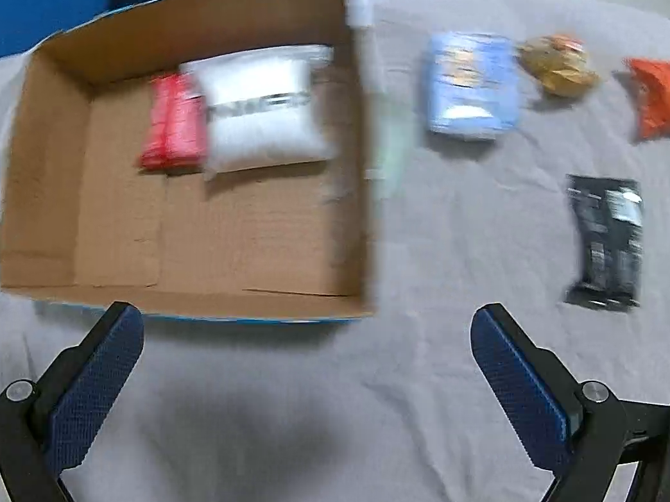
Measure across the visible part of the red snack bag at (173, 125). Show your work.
True span: about 10.3 cm
Edge pixels: (171, 174), (177, 71)
Span in pixels = sqrt((177 - 171)^2 + (174 - 71)^2) = 103 px
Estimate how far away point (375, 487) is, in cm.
27.6
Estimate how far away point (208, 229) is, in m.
0.359
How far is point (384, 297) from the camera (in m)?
0.314
